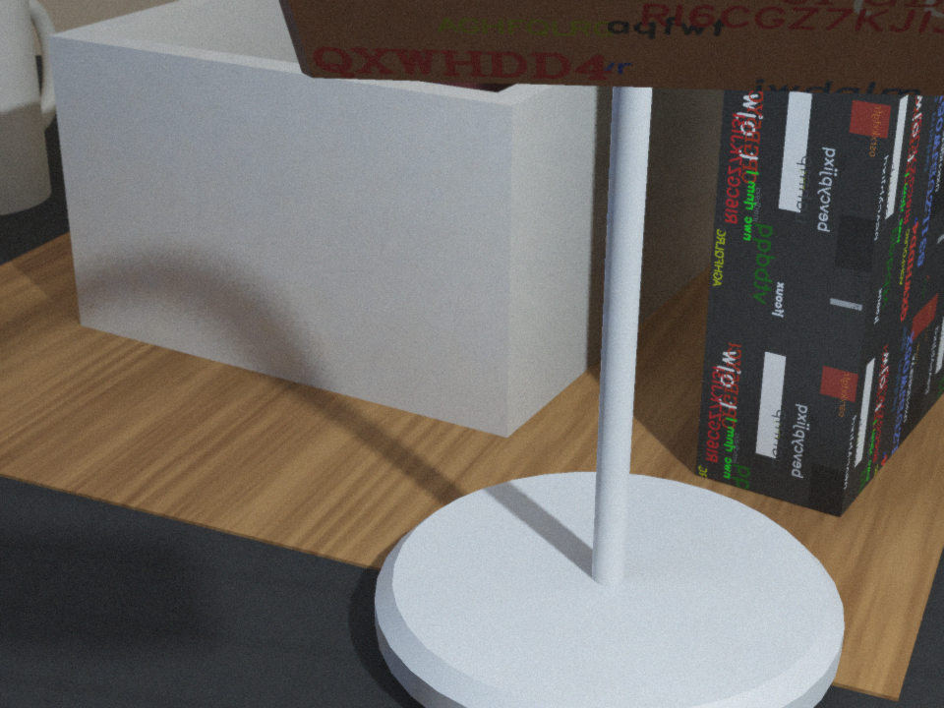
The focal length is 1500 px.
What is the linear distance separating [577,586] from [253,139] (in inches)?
8.58

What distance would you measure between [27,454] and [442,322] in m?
0.15

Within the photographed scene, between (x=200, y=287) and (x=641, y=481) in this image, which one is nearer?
(x=641, y=481)

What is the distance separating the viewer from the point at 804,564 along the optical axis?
0.42 metres

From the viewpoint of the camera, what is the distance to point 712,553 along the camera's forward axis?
16.88 inches

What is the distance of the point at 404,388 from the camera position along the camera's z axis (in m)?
0.55

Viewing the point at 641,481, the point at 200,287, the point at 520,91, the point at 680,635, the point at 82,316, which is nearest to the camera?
the point at 680,635

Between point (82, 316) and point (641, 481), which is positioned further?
point (82, 316)

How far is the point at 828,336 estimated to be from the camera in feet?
1.51

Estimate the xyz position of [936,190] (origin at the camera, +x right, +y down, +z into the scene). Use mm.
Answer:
(151, -53, 488)

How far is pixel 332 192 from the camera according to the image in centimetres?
53.0

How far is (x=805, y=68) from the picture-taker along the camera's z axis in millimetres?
184

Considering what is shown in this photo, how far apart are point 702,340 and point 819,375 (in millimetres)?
143

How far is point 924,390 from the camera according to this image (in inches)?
21.16

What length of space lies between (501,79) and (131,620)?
28.2 cm

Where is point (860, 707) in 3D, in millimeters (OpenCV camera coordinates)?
(102, 93, 396)

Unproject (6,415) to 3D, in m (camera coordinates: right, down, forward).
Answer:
(-0.169, 0.022, 0.546)

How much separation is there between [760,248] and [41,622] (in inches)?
9.49

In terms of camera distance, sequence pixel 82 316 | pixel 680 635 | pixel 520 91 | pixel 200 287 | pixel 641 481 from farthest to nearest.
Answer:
pixel 82 316
pixel 200 287
pixel 520 91
pixel 641 481
pixel 680 635

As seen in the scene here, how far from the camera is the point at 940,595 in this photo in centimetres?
44.4

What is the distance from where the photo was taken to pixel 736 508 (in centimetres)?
45.1
